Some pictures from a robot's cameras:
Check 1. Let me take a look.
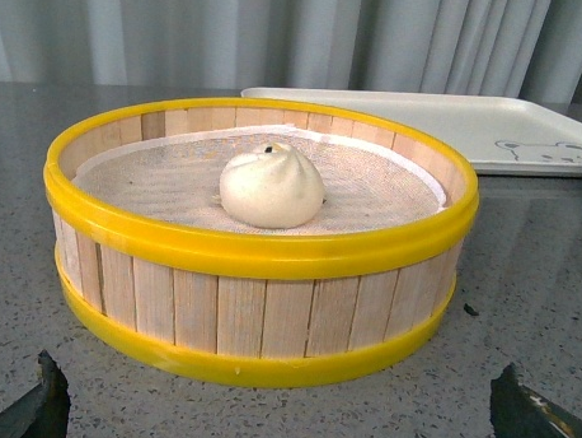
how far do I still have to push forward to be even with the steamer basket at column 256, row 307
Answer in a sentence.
Along where the gripper points, the separation between its tips and the steamer basket at column 256, row 307 is 8.4 centimetres.
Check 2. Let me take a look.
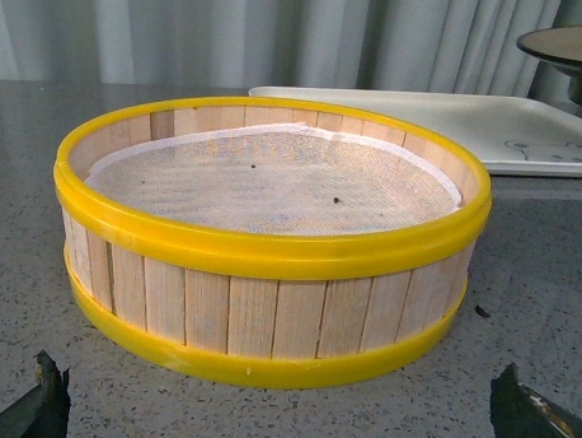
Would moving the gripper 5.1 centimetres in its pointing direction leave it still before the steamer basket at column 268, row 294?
Yes
